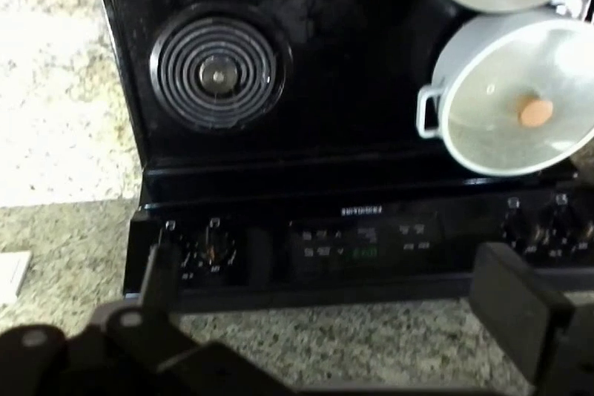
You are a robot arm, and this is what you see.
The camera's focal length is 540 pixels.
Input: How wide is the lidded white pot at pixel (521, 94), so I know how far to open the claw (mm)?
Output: 241 mm
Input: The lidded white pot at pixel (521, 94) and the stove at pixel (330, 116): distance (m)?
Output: 0.291 m
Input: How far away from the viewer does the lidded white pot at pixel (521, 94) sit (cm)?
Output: 79.4 cm
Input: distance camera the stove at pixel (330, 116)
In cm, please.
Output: 93.9 cm
